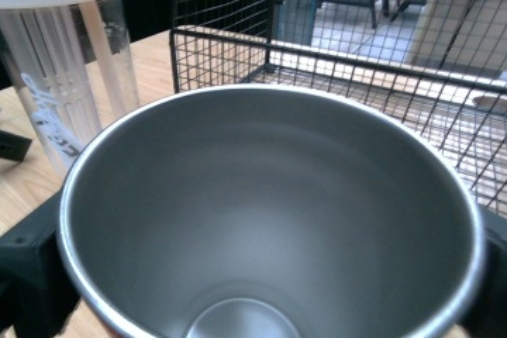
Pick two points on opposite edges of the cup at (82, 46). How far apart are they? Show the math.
True size ≈ 7.1 cm
Endpoints: (14, 86), (124, 23)
Size in pixels = sqrt((124 - 14)^2 + (86 - 23)^2) = 127 px
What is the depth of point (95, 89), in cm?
17.6
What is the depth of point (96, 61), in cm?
17.0
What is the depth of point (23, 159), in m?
0.282
